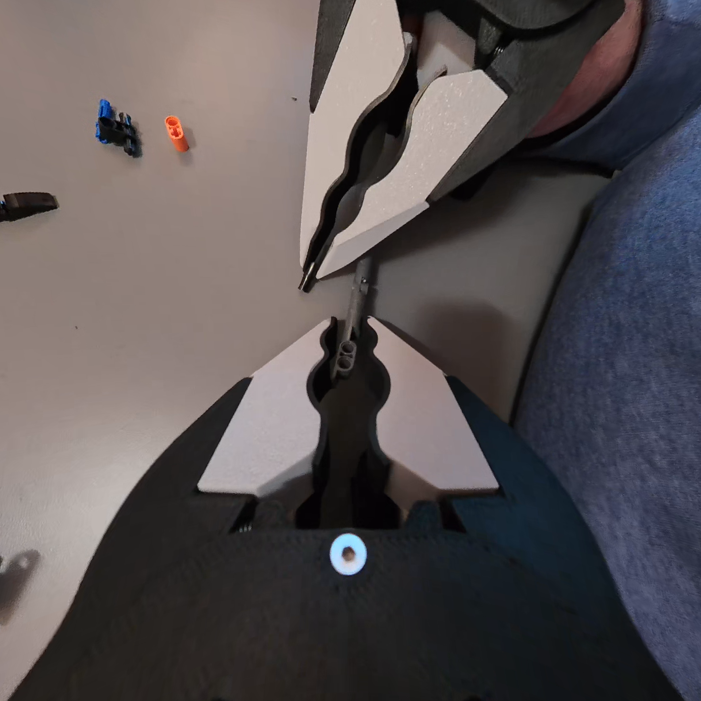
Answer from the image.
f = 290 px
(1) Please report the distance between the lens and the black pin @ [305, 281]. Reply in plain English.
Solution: The distance between the lens and the black pin @ [305, 281] is 0.153 m.
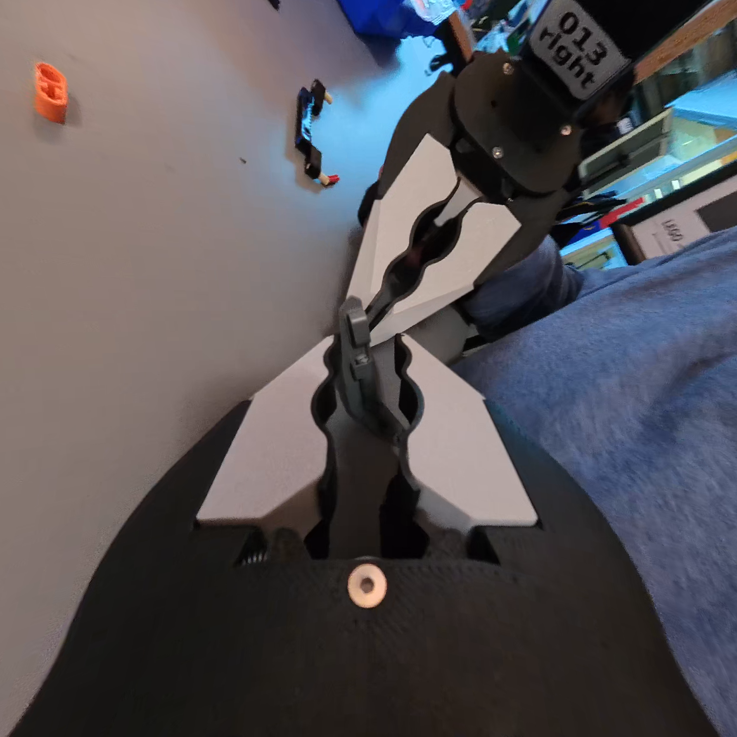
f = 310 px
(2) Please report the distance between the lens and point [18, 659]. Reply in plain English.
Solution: The distance between the lens and point [18, 659] is 0.073 m.
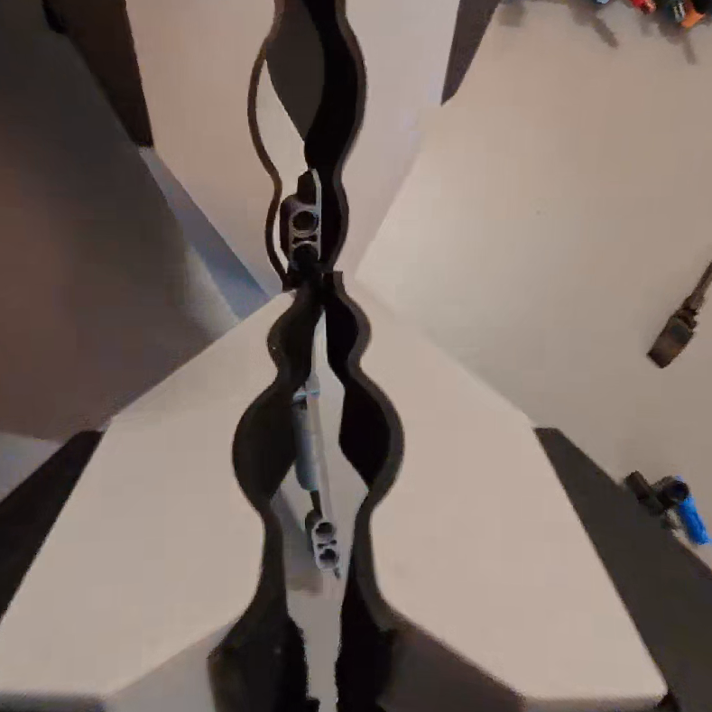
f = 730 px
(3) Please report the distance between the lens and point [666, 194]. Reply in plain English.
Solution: The distance between the lens and point [666, 194] is 0.287 m.
